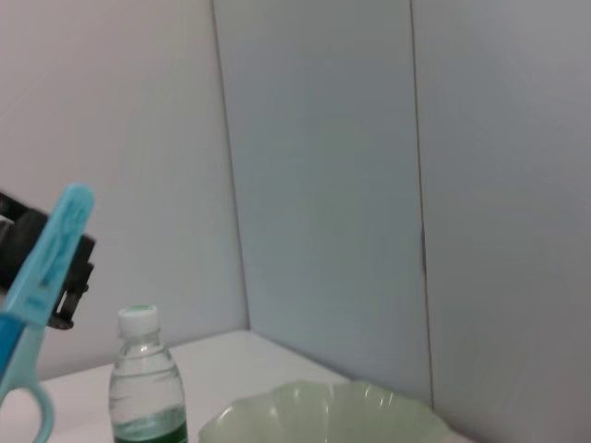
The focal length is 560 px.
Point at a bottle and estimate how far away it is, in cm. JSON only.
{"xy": [144, 387], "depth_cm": 44.7}
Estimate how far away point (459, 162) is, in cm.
54.1
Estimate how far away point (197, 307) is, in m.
0.92
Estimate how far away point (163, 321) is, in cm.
89.7
